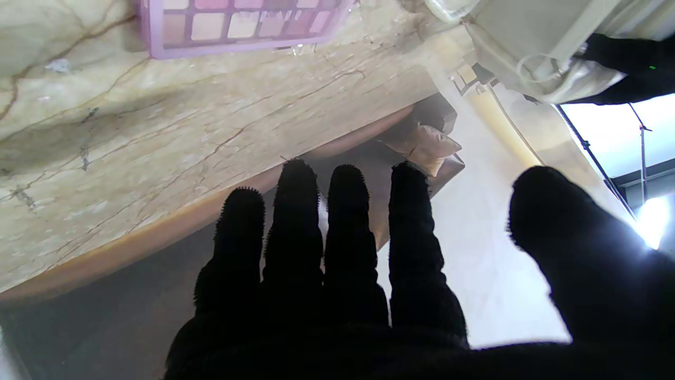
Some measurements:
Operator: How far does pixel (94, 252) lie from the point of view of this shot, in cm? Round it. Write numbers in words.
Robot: thirty-three centimetres
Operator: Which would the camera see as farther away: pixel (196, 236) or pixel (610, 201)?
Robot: pixel (610, 201)
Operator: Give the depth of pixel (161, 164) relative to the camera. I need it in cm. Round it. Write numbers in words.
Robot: twenty-five centimetres
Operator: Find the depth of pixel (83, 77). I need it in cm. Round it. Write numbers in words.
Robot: thirteen centimetres
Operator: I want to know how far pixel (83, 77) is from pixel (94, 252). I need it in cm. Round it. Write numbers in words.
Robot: twenty-eight centimetres
